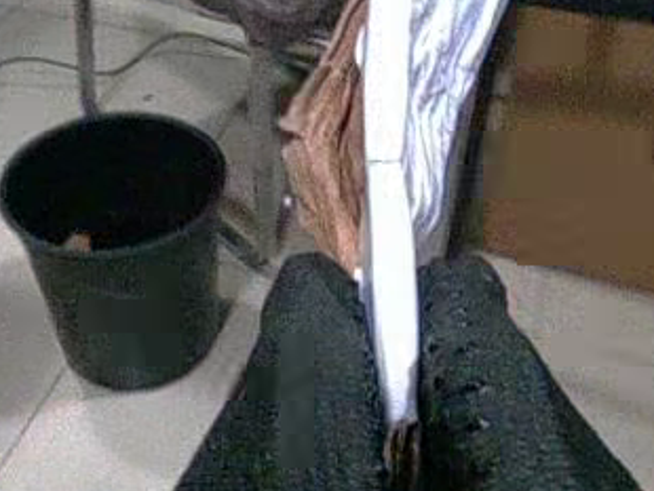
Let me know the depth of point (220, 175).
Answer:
The depth is 91.4 cm.
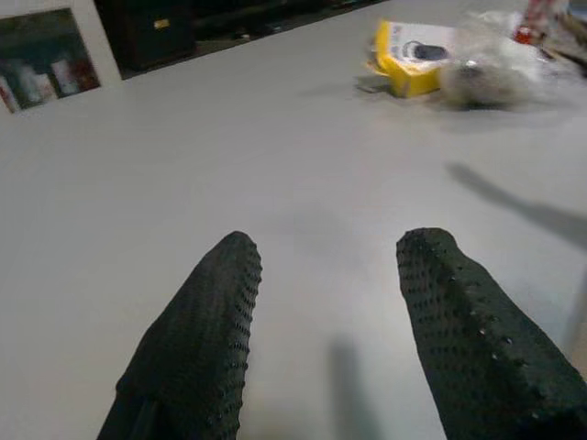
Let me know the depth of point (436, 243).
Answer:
The depth is 8.3 cm.
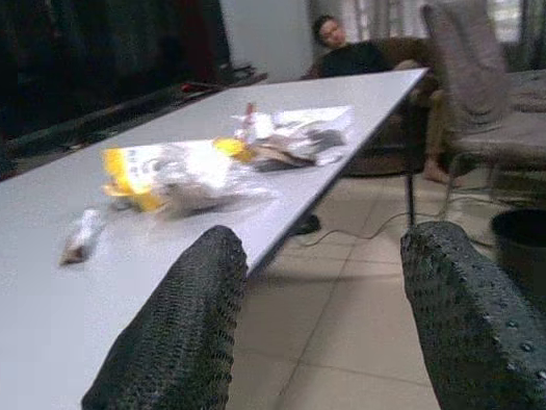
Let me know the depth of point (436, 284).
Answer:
The depth is 7.8 cm.
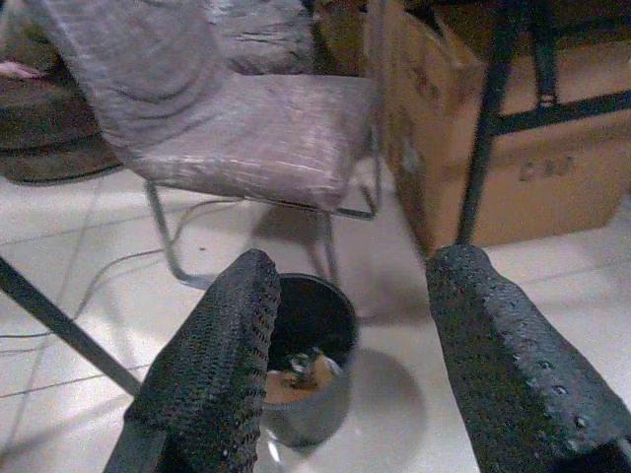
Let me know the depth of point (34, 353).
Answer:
The depth is 95.3 cm.
